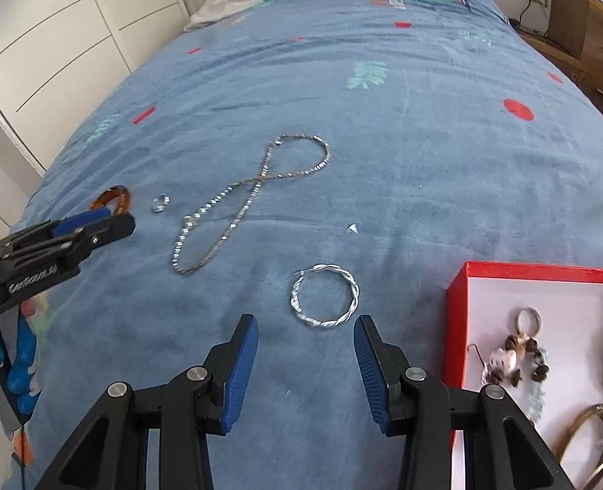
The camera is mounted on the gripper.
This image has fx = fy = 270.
Prompt: From the camera, how far is the surface at (257, 363)?
Response: 14.4cm

Prompt: Which is farther from the spot the photo was taken from, the surface at (117, 92) or the surface at (394, 451)?
Response: The surface at (117, 92)

Prompt: Find the distance between the surface at (366, 80) and the camera.
Response: 28.8cm

